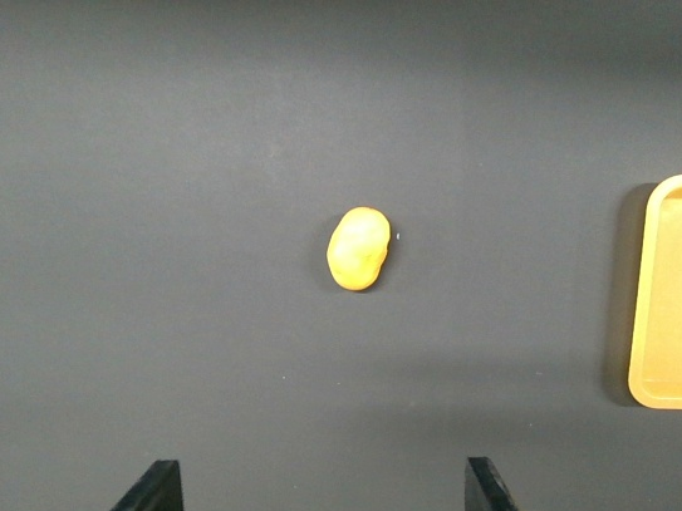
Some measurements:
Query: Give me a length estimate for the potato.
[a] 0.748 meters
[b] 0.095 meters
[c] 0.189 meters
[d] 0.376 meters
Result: [b]
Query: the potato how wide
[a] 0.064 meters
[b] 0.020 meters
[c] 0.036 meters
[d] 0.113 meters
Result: [a]
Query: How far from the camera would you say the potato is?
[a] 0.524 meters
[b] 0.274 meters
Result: [a]
